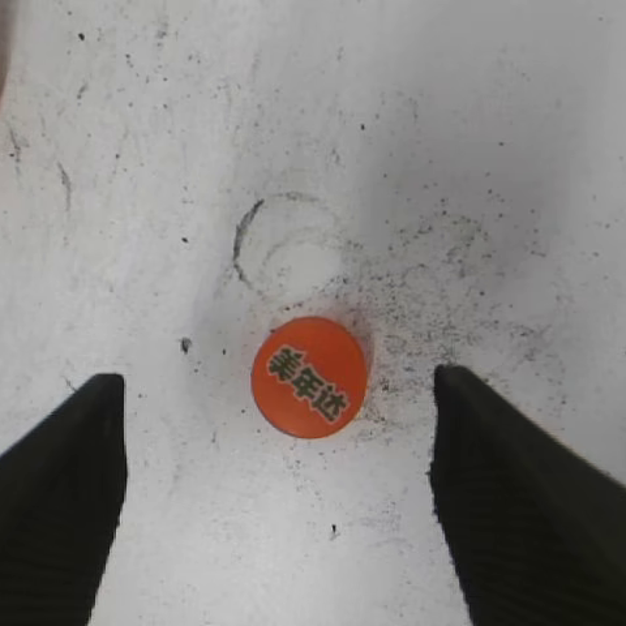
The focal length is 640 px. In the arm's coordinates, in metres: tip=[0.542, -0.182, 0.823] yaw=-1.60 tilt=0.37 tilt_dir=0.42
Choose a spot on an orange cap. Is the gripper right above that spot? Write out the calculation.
Orange cap: at (311, 368)
Spot straight below the gripper: (301, 378)
Error right in the picture ~ 0.002 m
Error up in the picture ~ 0.002 m
Picture right, in the arm's axes = (cos(yaw), sin(yaw)) = (cos(-1.60), sin(-1.60)) = (-0.029, -1.000)
Picture up, in the arm's axes = (-sin(yaw), cos(yaw)) = (1.000, -0.029)
Move = error right * picture right + error up * picture up = 0.002 * (-0.029, -1.000) + 0.002 * (1.000, -0.029) = (0.002, -0.002) m
New position = tip + move = (0.542, -0.182) + (0.002, -0.002) = (0.544, -0.184) m
Length of the move = sqrt(0.002**2 + (-0.002)**2) = 0.003 m
Lined up (within 0.02 m)? 0.003 < 0.02, so yes
